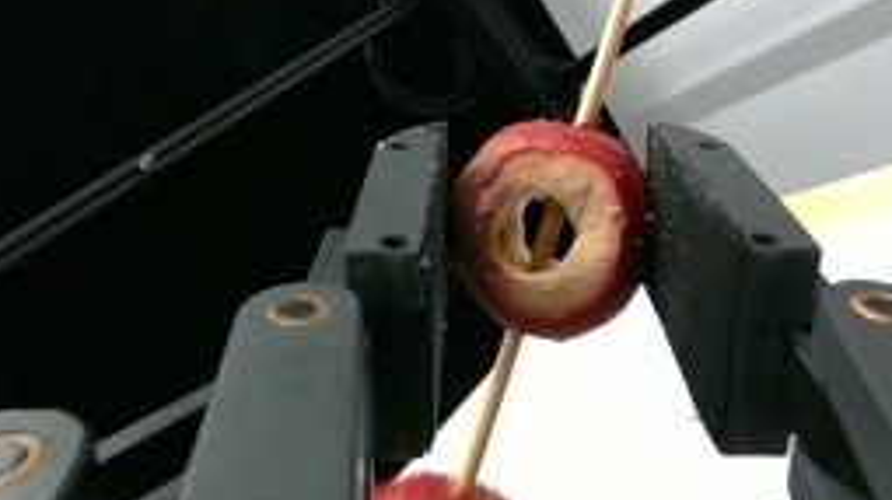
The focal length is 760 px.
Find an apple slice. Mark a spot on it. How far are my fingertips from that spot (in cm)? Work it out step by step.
Where the fingertips would meet: at (548, 193), depth: about 11.2 cm
Apple slice: at (547, 159), depth: about 10.8 cm
Forward = object depth - fingertip depth = 10.8 - 11.2 = -0.4 cm
Right of the fingertips: about 0.0 cm
Down from the fingertips: about -0.5 cm
Distance = sqrt(forward^2 + right^2 + down^2) = sqrt((-0.4)^2 + 0.0^2 + (-0.5)^2) = 0.6 cm
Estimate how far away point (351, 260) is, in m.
0.076
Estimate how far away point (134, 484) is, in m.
0.064
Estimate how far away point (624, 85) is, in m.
1.940
